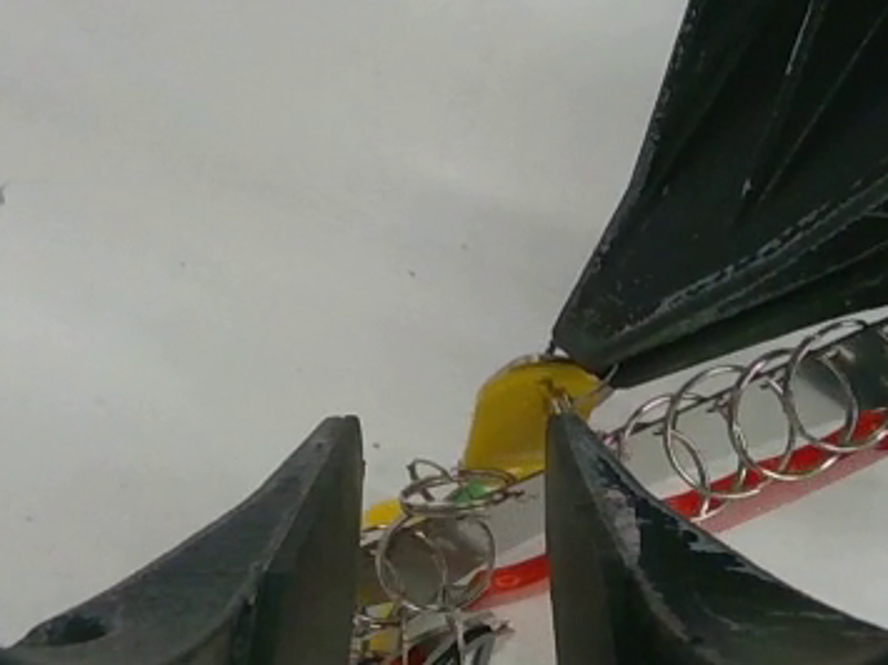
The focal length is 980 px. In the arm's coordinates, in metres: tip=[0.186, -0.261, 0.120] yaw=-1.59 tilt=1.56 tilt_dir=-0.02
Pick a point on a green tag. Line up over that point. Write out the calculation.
Green tag: at (471, 493)
Where the gripper would land: (442, 533)
Gap right in the picture ≈ 0.005 m
Gap up in the picture ≈ 0.005 m
Picture right, in the arm's axes = (cos(yaw), sin(yaw)) = (cos(-1.59), sin(-1.59)) = (-0.019, -1.000)
Picture up, in the arm's axes = (-sin(yaw), cos(yaw)) = (1.000, -0.019)
Move = gap right · picture right + gap up · picture up = 0.005 · (-0.019, -1.000) + 0.005 · (1.000, -0.019) = (0.005, -0.005) m
Goal = tip + move = (0.186, -0.261) + (0.005, -0.005) = (0.191, -0.266) m
Length of the move = √(0.005² + (-0.005)²) = 0.007 m
Already lined up (within 0.02 m)? 0.007 < 0.02, so yes
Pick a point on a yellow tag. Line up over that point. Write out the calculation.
Yellow tag: at (526, 406)
Where the gripper would land: (442, 533)
Gap right in the picture ≈ 0.013 m
Gap up in the picture ≈ 0.011 m
Picture right, in the arm's axes = (cos(yaw), sin(yaw)) = (cos(-1.59), sin(-1.59)) = (-0.019, -1.000)
Picture up, in the arm's axes = (-sin(yaw), cos(yaw)) = (1.000, -0.019)
Move = gap right · picture right + gap up · picture up = 0.013 · (-0.019, -1.000) + 0.011 · (1.000, -0.019) = (0.011, -0.013) m
Goal = tip + move = (0.186, -0.261) + (0.011, -0.013) = (0.197, -0.274) m
Length of the move = √(0.011² + (-0.013)²) = 0.017 m
Already lined up (within 0.02 m)? 0.017 < 0.02, so yes
